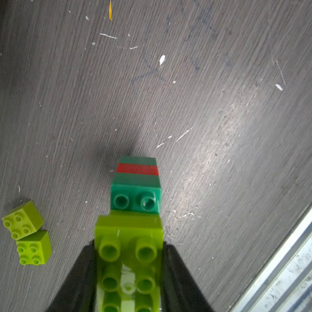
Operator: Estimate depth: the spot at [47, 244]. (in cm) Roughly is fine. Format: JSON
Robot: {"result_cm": 22}
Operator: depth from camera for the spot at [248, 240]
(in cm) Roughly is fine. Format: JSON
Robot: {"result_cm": 25}
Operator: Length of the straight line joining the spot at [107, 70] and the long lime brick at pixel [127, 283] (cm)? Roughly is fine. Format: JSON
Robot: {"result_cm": 17}
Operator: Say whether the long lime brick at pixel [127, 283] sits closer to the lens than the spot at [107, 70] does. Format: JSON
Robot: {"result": true}
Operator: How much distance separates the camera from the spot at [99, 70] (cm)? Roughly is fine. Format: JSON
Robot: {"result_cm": 18}
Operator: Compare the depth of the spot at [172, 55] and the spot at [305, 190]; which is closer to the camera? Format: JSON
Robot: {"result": "spot at [172, 55]"}
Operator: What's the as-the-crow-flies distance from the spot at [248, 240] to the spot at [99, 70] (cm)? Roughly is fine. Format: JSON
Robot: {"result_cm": 25}
